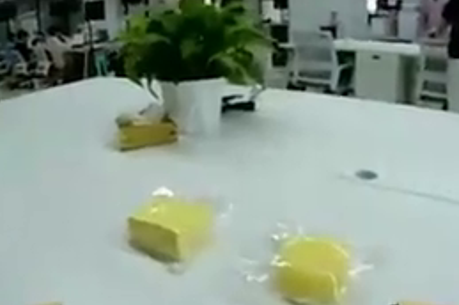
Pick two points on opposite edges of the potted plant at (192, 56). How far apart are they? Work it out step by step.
Physical size ≈ 27.5 cm
Opposite edges: (160, 89), (242, 7)
Size in pixels = √((242 - 160)² + (89 - 7)²) = 116 px
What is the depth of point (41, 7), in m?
5.295
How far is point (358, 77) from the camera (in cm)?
317.3
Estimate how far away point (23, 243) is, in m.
0.457
